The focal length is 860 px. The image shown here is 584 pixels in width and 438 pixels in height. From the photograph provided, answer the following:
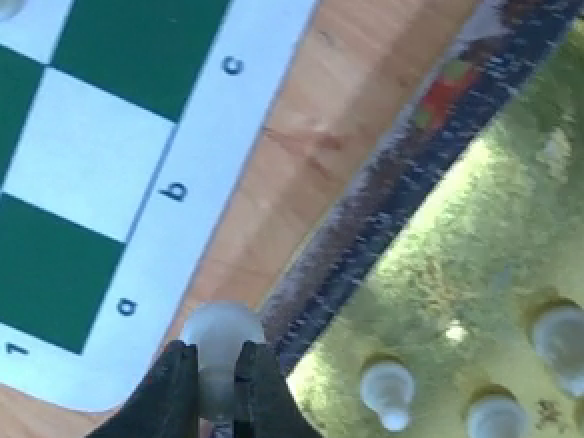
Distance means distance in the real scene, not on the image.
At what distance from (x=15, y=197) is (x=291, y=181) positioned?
0.076 meters

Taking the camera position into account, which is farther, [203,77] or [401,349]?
[401,349]

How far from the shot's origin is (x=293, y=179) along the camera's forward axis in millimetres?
239

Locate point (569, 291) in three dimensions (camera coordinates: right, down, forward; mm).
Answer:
(79, 21, 249)

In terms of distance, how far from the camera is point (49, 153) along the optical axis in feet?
0.758

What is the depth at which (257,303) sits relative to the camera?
249 mm

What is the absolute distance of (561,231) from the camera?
24.3 centimetres

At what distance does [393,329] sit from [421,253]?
0.024 m

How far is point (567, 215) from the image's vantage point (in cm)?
24.2

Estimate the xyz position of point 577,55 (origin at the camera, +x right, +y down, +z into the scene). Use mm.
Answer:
(74, -42, 228)

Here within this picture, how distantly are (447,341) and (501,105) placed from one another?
0.091 meters

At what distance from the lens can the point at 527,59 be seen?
181 millimetres

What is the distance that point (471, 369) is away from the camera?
25.4 cm

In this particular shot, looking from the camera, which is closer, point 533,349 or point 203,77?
point 203,77

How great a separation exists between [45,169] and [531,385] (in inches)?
6.06

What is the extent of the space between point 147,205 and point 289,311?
0.052 m

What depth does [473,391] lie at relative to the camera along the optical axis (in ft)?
0.842

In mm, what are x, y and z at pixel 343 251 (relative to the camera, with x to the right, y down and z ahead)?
(12, 8, 201)

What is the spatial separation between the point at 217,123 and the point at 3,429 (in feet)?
0.377

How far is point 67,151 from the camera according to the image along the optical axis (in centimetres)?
23.1
